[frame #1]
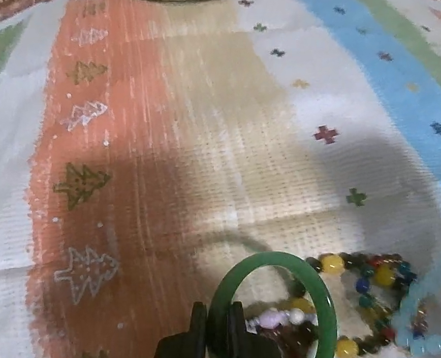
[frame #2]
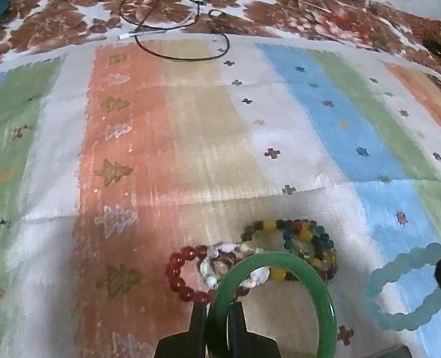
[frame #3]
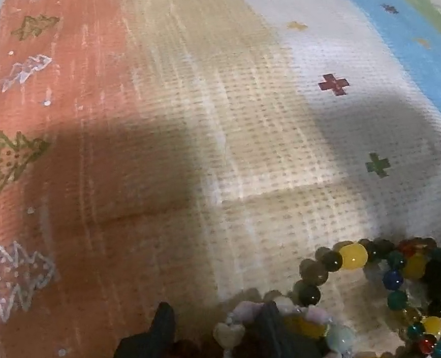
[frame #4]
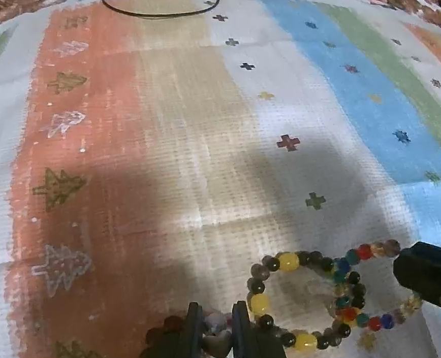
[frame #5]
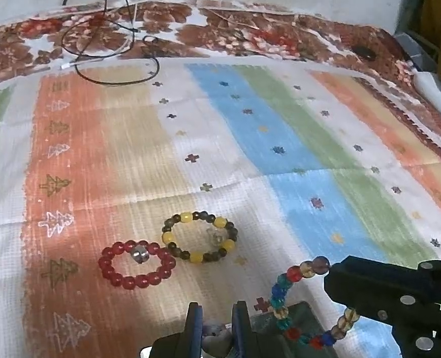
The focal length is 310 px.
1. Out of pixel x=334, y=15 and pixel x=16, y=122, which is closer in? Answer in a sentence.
That's pixel x=16, y=122.
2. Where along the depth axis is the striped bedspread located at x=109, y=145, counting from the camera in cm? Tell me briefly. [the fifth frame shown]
Estimated at 43.3 cm.
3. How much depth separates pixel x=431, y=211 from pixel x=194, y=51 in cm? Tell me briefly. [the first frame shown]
Something like 8.8 cm.
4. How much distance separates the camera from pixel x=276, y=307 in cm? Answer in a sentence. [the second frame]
The depth is 25.4 cm.
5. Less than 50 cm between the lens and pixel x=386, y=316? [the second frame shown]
Yes.
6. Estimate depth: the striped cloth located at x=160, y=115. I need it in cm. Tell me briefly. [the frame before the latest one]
Around 26.8 cm.
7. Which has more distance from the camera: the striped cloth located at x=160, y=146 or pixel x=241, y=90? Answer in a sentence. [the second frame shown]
Pixel x=241, y=90 is further away.
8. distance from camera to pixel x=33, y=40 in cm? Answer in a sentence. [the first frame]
I'd estimate 31.9 cm.
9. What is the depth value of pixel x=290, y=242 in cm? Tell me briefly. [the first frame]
19.2 cm.
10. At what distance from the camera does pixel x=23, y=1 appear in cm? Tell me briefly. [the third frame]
Roughly 21.9 cm.
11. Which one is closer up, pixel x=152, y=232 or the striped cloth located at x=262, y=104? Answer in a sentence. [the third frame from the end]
It's pixel x=152, y=232.
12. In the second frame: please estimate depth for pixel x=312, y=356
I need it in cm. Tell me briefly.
Somewhere near 22.6 cm.
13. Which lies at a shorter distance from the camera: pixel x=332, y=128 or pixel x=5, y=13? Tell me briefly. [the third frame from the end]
Closer: pixel x=332, y=128
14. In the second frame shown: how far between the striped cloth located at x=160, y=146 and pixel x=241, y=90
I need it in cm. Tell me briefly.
Estimated: 17.9 cm.
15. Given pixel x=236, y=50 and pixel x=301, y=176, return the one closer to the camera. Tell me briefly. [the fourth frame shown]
Pixel x=301, y=176, by the look of it.
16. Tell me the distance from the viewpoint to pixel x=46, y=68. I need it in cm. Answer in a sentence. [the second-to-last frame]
The camera is 30.0 cm from pixel x=46, y=68.
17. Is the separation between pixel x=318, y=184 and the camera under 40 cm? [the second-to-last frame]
Yes.
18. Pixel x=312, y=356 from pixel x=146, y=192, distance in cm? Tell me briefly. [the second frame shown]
About 22.9 cm apart.
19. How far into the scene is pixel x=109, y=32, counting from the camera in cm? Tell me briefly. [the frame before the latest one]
Maybe 34.8 cm.
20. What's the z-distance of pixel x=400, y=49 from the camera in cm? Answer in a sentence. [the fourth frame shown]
Its depth is about 44.3 cm.
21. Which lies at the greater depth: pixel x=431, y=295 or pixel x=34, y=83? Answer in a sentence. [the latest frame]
Pixel x=34, y=83 is the farther one.
